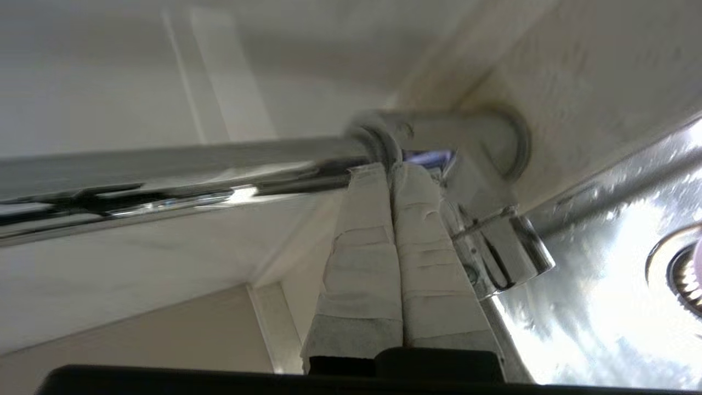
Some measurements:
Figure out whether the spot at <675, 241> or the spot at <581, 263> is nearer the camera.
spot at <675, 241>
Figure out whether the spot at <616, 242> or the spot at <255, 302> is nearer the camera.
spot at <616, 242>
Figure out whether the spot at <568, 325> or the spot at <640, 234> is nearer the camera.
spot at <640, 234>
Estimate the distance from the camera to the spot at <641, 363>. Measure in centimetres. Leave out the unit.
37.6
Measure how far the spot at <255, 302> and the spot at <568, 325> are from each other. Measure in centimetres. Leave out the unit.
46.1
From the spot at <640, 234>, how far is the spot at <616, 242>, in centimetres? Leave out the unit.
2.5
